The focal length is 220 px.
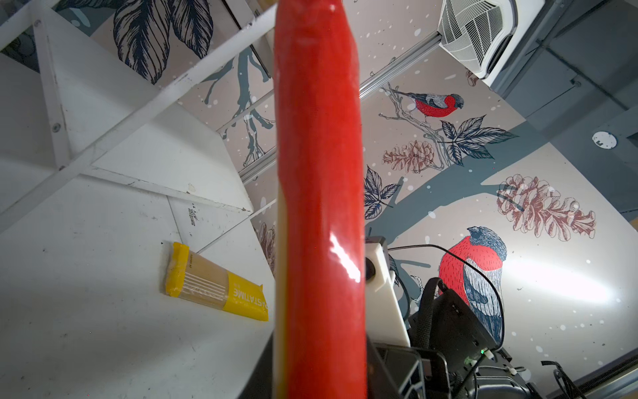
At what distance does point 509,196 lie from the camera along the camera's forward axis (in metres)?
0.672

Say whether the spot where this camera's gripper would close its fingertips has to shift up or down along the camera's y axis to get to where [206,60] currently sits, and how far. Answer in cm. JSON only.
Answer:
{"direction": "up", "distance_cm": 14.1}

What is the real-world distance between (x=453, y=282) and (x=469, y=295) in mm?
50

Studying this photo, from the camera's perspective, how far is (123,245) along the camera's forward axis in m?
0.348

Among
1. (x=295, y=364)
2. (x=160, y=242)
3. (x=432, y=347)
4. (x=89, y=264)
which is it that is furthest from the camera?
(x=160, y=242)

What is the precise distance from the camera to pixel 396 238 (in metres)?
0.734

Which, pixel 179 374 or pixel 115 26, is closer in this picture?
pixel 179 374

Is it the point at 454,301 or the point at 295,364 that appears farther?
the point at 454,301

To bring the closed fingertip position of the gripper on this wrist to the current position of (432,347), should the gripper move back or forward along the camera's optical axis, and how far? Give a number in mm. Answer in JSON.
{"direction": "forward", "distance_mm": 124}

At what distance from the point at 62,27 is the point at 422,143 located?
83.1cm

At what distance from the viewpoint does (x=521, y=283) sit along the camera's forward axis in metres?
0.626

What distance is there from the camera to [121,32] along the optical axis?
42.5 cm

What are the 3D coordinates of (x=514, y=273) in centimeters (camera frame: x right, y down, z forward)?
(55.7, 20.9, 63.4)

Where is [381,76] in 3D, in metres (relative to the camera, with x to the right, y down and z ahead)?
(0.246, -0.423, 0.863)

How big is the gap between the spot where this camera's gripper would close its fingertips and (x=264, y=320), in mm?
531

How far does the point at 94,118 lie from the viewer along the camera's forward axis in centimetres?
21.1

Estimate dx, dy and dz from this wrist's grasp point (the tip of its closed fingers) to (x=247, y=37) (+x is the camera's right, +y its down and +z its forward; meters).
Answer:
(-0.050, -0.156, 0.067)

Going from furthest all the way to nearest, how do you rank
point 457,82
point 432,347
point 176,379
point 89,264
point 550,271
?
point 457,82
point 550,271
point 176,379
point 89,264
point 432,347

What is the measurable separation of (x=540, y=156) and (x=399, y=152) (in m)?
0.399

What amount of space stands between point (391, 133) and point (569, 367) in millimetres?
761

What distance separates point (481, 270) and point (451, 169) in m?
0.297

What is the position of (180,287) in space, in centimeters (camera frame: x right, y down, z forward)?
(-23.1, 14.6, 37.6)

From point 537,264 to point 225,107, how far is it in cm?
98.5

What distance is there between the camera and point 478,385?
28.7 cm

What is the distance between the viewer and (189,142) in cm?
35.5

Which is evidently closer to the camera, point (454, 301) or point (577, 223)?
point (454, 301)

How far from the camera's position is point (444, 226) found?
70.2 centimetres
